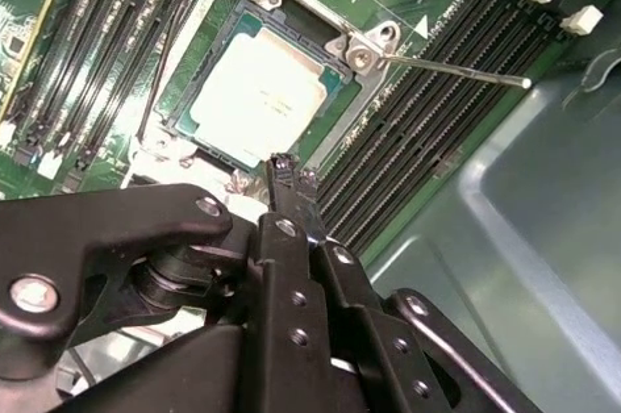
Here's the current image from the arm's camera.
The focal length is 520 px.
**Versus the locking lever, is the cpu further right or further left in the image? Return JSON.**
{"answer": "left"}

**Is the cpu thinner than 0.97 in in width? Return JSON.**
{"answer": false}

